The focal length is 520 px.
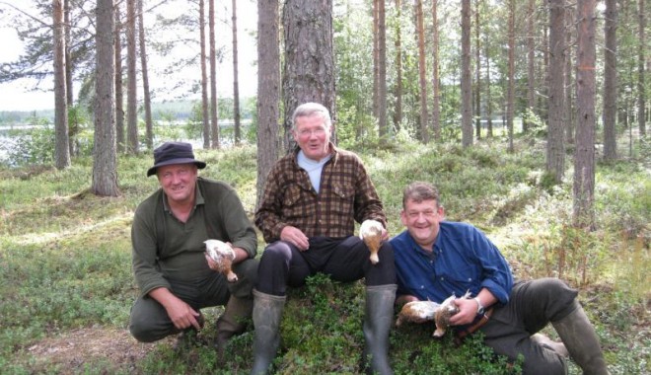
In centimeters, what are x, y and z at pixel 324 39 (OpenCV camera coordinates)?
(-2, -153, 541)

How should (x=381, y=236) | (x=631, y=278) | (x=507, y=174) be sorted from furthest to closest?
(x=507, y=174)
(x=631, y=278)
(x=381, y=236)

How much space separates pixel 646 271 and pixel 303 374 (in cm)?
445

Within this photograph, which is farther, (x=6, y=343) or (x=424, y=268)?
(x=6, y=343)

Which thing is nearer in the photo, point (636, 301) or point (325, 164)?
point (325, 164)

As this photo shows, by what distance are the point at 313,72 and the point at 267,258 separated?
2371 millimetres

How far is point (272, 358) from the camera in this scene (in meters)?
3.72

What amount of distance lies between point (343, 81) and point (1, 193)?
17.8 m

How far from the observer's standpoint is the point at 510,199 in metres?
10.9

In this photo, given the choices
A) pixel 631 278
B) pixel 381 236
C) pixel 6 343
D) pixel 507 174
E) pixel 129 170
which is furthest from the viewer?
pixel 129 170

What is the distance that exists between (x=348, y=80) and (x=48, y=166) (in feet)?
50.3

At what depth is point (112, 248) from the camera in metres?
8.46

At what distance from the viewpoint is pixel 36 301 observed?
5.84m

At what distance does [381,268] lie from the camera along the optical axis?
12.3 feet

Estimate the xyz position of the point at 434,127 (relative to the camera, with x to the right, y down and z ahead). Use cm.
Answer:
(605, -331, 2894)

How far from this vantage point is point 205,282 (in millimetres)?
4223

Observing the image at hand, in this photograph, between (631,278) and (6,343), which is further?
(631,278)

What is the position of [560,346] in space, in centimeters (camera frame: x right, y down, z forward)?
(174, 118, 387)

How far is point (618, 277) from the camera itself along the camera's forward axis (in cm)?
588

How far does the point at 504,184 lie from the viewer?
41.8 feet

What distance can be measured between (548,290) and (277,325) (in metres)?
1.90

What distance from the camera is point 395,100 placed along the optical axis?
3716cm

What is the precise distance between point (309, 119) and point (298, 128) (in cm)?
13
